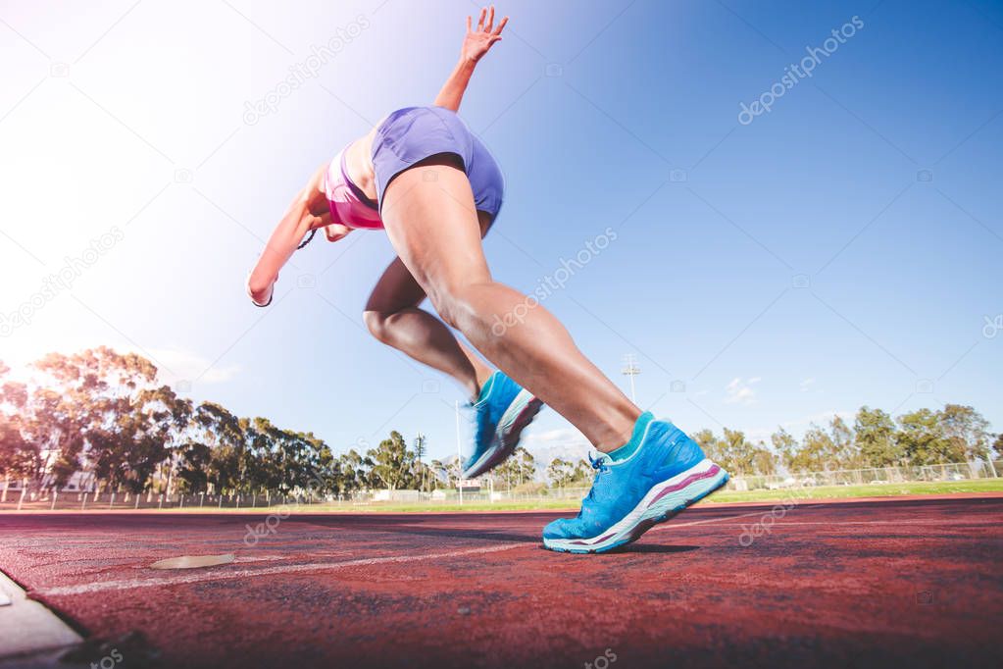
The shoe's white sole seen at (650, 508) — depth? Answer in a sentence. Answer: The depth of the shoe's white sole seen at (650, 508) is 79.9 cm.
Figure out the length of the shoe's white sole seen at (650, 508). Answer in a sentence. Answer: At its longest, the shoe's white sole seen at (650, 508) measures roughly 25.1 cm.
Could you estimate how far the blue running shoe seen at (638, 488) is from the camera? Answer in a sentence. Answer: The estimated depth of the blue running shoe seen at (638, 488) from the camera is 79.8 cm.
